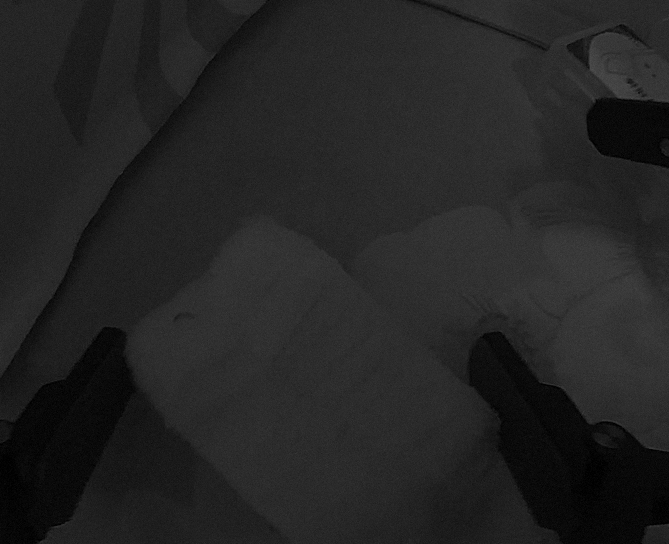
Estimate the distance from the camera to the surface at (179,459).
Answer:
0.098 m
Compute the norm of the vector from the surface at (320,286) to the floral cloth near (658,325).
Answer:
0.100 m
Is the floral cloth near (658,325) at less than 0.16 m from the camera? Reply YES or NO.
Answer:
YES
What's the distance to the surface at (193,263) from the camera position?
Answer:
0.118 m
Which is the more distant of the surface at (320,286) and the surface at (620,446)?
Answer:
the surface at (320,286)
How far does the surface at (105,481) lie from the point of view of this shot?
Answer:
0.094 m
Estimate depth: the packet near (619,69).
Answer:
0.140 m
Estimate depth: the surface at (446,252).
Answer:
0.125 m
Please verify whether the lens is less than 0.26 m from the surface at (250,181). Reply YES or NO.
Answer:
YES
